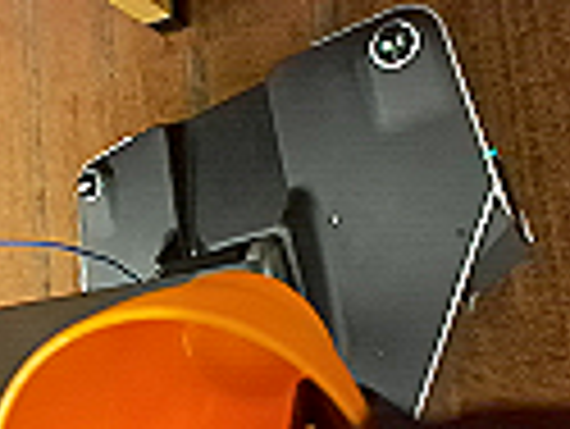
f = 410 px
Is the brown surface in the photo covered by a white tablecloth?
No, the brown surface has no white tablecloth on it.
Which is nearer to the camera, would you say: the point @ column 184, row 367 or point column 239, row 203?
Looks like the point @ column 184, row 367.
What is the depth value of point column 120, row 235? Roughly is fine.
Approximately 26in.
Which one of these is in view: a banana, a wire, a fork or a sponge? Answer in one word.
Wire
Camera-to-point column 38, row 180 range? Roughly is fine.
It's about 47in away.
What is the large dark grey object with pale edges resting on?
It is resting on a brown, wood-like surface.
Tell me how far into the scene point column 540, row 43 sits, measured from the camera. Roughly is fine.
The depth is 26in.
